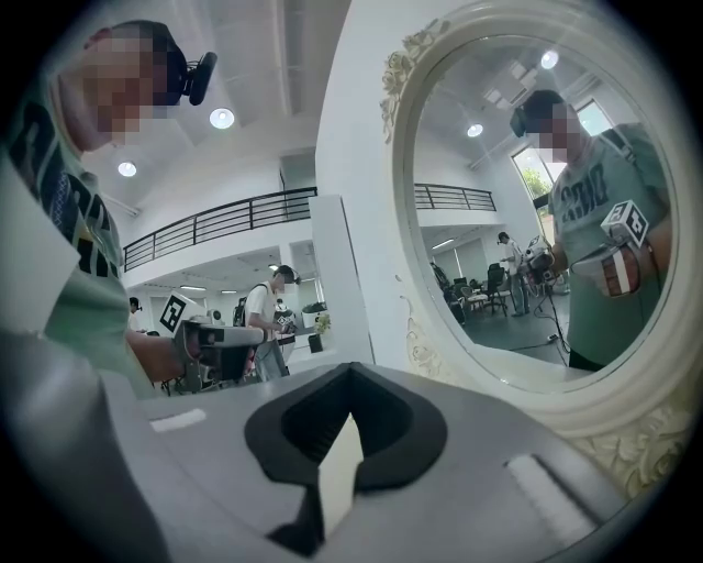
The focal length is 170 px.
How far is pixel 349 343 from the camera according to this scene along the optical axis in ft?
3.505

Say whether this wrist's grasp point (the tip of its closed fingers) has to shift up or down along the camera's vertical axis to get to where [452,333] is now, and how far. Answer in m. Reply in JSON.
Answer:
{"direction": "down", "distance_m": 0.055}

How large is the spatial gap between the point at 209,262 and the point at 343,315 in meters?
3.388

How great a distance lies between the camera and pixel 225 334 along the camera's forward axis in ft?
0.635

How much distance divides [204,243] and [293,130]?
3.278 m

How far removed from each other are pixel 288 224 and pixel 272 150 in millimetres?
1984

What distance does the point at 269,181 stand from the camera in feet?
10.151

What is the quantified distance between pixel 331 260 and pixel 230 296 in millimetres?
4423

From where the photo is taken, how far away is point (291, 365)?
3.247 feet

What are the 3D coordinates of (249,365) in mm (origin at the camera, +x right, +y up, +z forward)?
(-163, -136, 224)

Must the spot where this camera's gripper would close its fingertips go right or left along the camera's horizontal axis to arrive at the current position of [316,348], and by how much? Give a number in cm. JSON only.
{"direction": "left", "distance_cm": 24.1}

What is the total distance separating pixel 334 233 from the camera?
1116 millimetres

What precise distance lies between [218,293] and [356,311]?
15.850 ft

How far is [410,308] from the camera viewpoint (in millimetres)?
436

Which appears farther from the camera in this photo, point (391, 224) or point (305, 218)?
point (305, 218)

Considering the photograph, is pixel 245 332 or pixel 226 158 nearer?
pixel 245 332

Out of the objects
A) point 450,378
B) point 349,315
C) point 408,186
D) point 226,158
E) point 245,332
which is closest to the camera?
point 245,332

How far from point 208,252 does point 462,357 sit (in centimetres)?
411.0

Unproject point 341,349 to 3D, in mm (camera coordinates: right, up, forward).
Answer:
(-74, -459, 1057)

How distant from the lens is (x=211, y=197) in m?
2.857

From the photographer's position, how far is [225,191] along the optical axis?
9.578 feet

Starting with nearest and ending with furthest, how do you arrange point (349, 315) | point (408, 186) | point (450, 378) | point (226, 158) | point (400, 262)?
point (450, 378) < point (408, 186) < point (400, 262) < point (349, 315) < point (226, 158)

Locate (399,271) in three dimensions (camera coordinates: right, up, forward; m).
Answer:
(0.130, 0.025, 0.447)

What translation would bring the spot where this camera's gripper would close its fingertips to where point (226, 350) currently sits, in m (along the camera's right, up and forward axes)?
(-0.179, -0.051, 0.095)

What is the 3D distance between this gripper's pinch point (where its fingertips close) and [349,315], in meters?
0.993

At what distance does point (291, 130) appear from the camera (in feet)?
9.906
